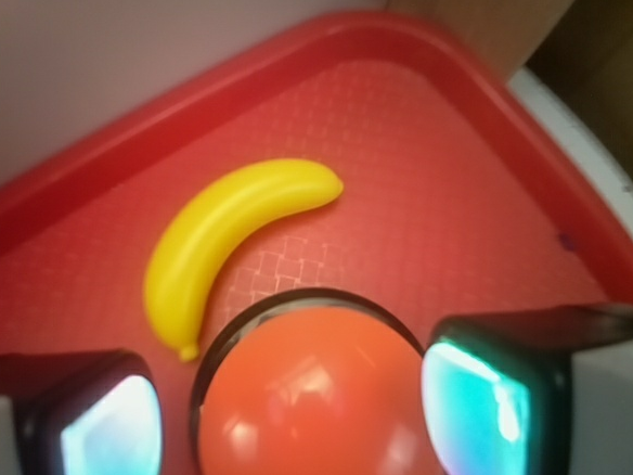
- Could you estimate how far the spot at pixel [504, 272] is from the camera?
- 6.2 inches
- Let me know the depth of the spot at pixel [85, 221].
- 5.7 inches
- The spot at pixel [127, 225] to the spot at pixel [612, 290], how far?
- 8.5 inches
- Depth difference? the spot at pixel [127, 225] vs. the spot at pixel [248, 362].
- 1.7 inches
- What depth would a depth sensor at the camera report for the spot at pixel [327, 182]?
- 5.8 inches
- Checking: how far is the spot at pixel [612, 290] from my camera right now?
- 6.1 inches
